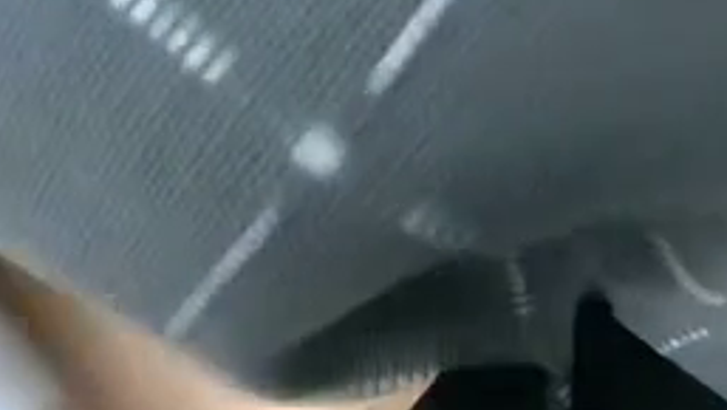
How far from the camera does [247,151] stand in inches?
3.37

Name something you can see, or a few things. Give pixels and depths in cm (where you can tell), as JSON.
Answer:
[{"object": "towel", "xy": [383, 32], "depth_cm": 8.2}, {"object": "grey cloth", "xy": [632, 309]}]

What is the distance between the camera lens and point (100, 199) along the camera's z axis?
0.089 m

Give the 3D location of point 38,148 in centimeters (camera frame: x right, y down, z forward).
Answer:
(-3.0, -0.5, 8.7)

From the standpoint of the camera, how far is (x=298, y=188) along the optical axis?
8.6 centimetres

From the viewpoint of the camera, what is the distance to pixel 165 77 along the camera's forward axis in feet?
0.277

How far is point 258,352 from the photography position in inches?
3.73

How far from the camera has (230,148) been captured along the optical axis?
0.281ft

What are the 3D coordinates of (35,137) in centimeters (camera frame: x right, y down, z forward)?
(-3.0, -0.6, 8.7)

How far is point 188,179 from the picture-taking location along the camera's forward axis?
0.087 m

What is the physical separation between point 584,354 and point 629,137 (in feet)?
0.071

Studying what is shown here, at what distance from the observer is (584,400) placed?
8.5cm

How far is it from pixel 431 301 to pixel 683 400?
0.029 meters

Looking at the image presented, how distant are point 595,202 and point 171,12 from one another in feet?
0.147
